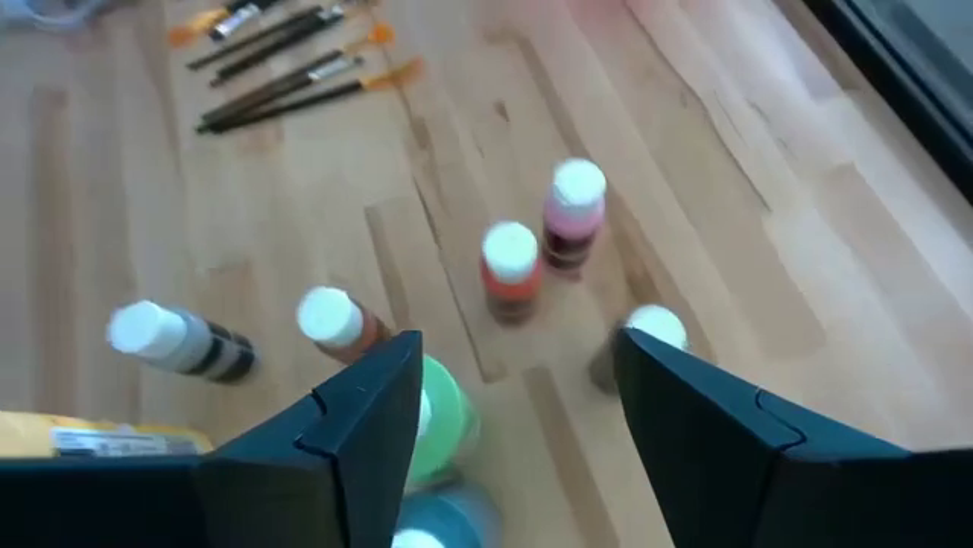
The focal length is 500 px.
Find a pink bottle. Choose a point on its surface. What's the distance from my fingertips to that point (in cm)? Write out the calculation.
Where the fingertips would meet: pixel (531, 353), depth ≈ 10.9 cm
Pink bottle: pixel (575, 198), depth ≈ 25.2 cm
Forward = object depth - fingertip depth = 25.2 - 10.9 = 14.3 cm
Right of the fingertips ≈ 3.6 cm
Down from the fingertips ≈ -5.4 cm
Distance = √(forward² + right² + down²) = √(14.3² + 3.6² + (-5.4)²) = 15.7 cm
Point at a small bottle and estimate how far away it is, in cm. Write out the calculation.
Location: (180, 343)
Edge pixels: (172, 371), (191, 314)
Span in the image = √((191 - 172)² + (371 - 314)²) = 60 px
Actual span ≈ 3.2 cm
Distance from the camera = focal length · actual span / span in the image = 500 · 3.2 / 60 = 26.7 cm
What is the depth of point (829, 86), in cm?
38.3
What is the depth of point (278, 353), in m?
0.337
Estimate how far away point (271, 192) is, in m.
0.384
